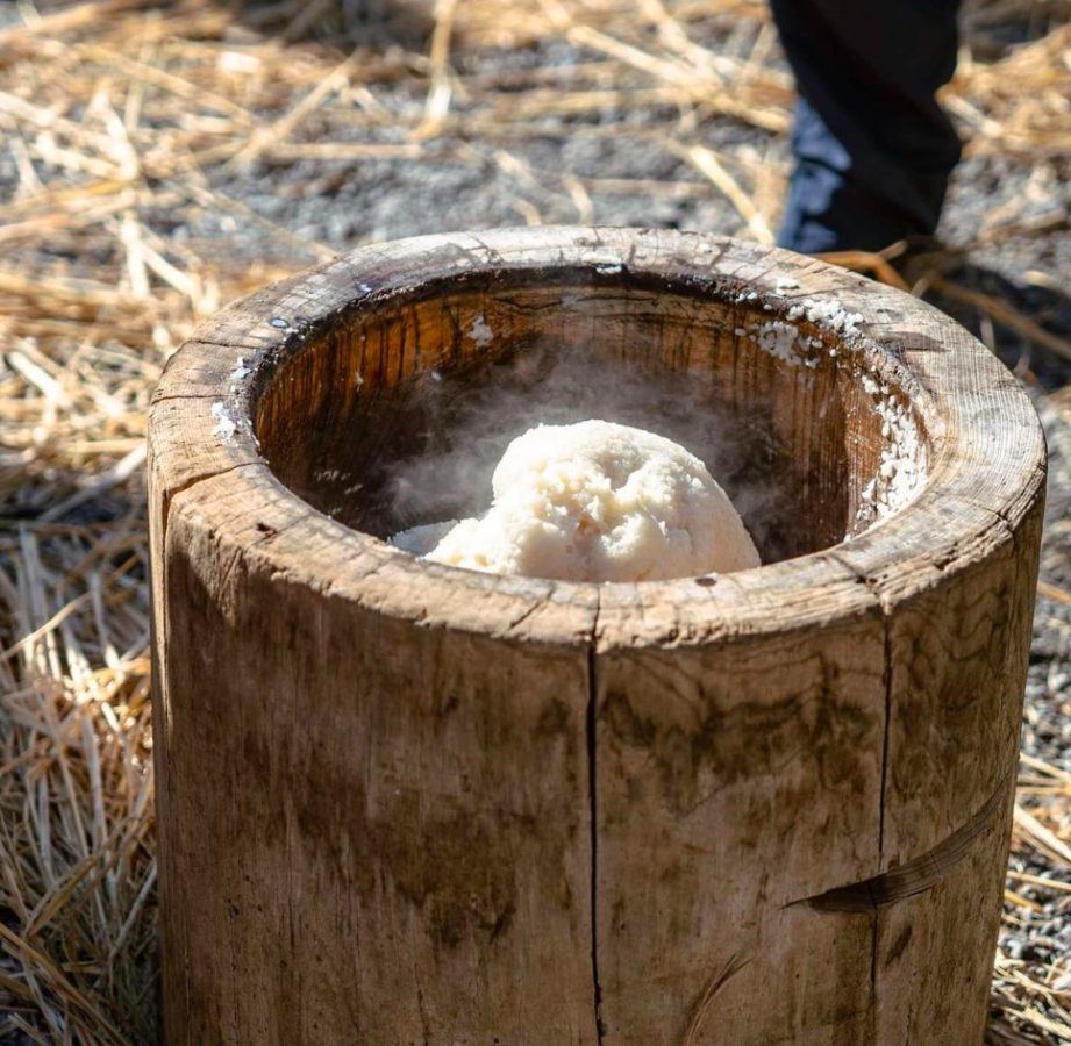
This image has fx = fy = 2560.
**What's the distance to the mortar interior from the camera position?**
Roughly 1.56m.

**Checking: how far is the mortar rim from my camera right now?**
Roughly 1.22m.

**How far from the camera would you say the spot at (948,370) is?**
Roughly 1.41m.

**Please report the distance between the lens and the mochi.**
Roughly 1.39m.

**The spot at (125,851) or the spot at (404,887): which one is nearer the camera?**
The spot at (404,887).

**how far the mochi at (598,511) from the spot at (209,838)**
Roughly 0.27m.

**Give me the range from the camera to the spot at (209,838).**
Roughly 1.35m.

